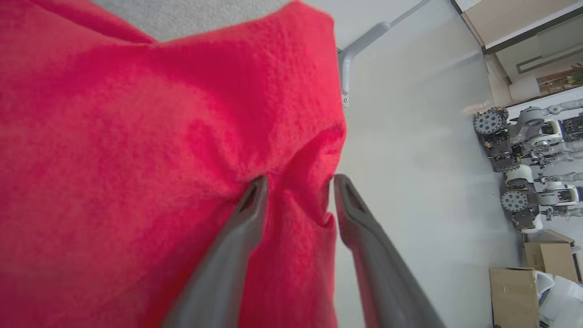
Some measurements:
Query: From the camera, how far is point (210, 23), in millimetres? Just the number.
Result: 153
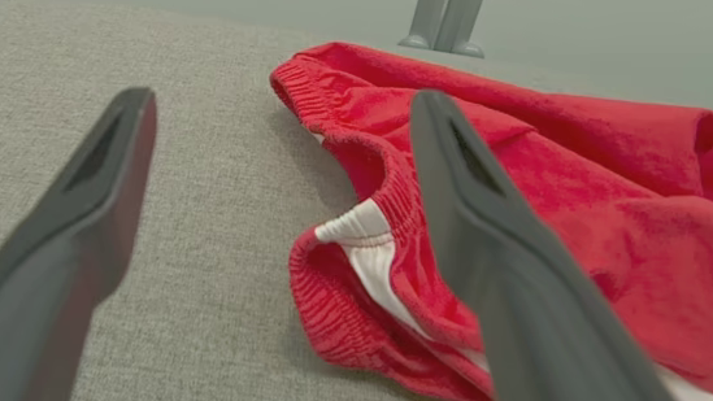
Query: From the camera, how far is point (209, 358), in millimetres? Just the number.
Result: 227
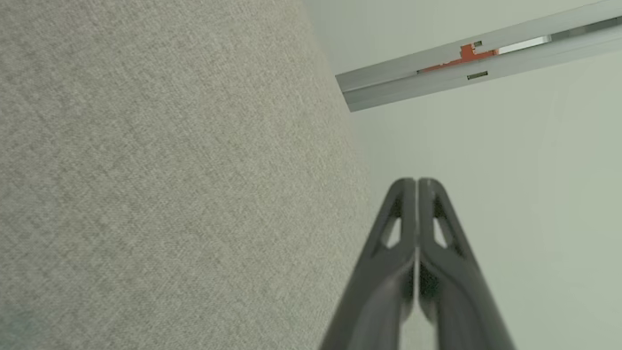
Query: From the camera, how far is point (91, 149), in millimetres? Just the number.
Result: 181
